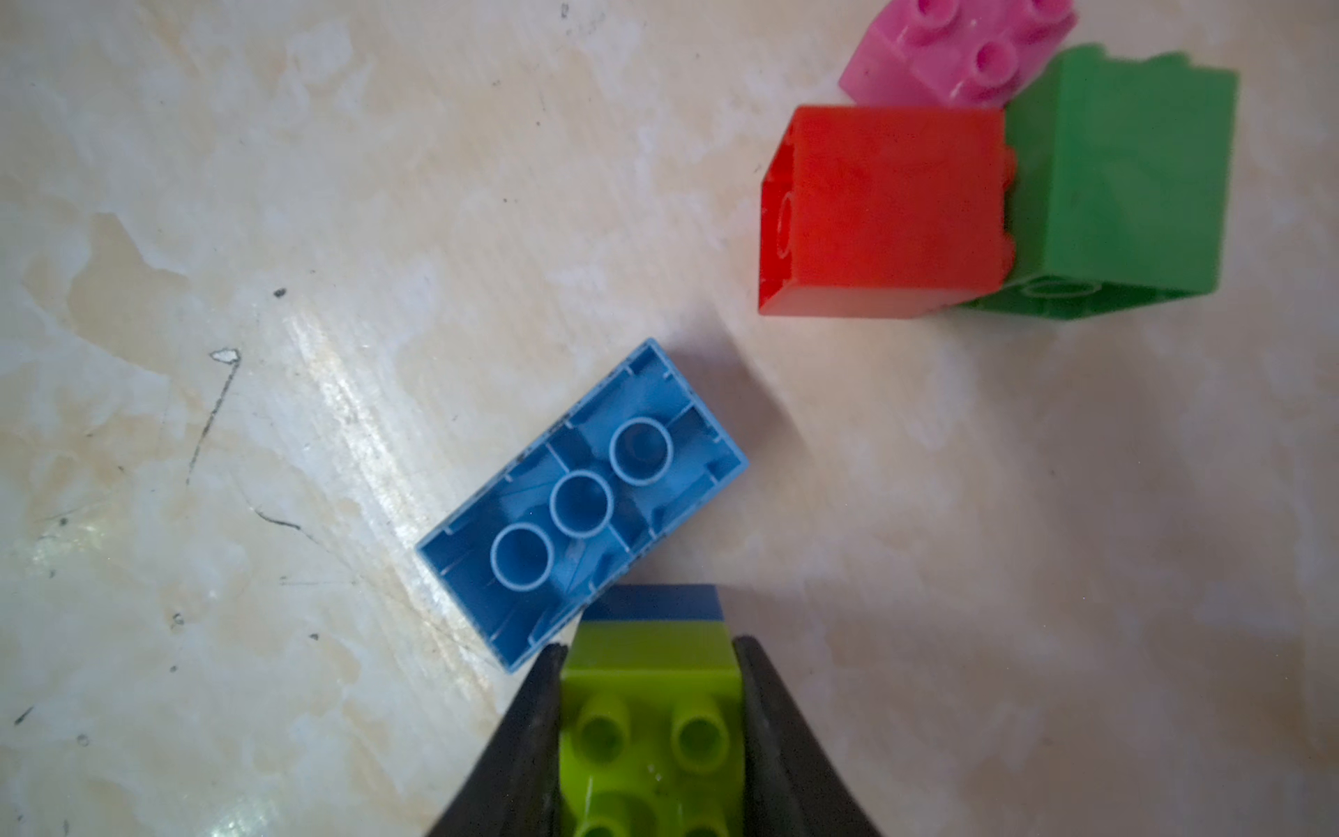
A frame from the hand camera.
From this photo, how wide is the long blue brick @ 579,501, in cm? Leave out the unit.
3.0
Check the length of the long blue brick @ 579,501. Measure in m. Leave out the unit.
0.063
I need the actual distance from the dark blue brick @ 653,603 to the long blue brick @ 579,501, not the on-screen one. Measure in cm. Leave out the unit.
3.0
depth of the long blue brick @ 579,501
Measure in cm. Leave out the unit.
9.7
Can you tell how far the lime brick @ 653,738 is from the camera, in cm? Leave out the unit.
7.9
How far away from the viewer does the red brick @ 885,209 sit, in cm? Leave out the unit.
8.5
